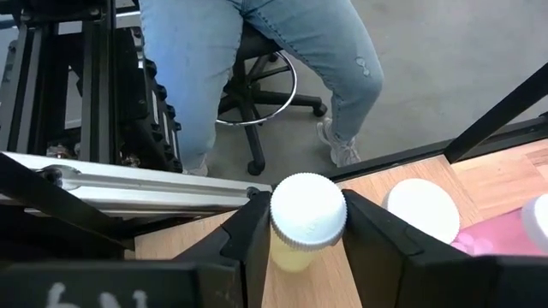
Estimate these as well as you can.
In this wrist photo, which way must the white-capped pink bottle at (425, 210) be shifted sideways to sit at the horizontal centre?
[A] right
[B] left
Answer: B
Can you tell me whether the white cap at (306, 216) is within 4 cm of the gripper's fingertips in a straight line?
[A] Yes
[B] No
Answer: A
